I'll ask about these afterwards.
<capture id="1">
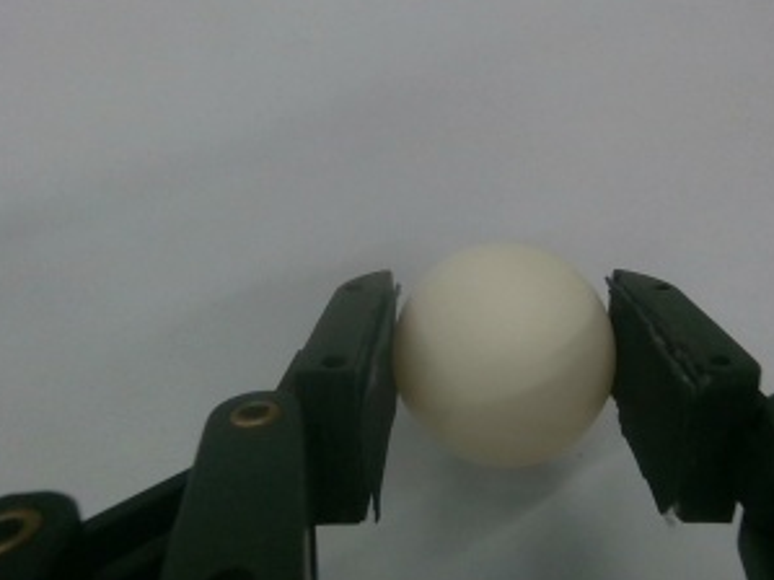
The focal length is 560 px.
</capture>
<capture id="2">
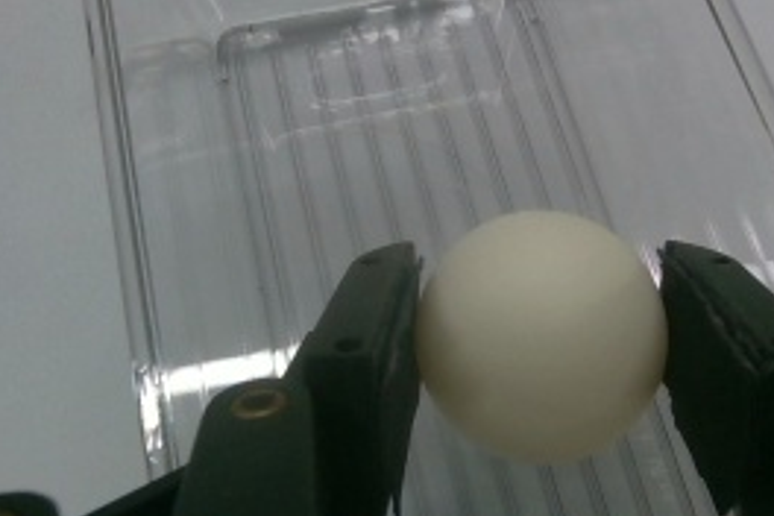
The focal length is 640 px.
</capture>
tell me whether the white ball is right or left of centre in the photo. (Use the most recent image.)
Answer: Right
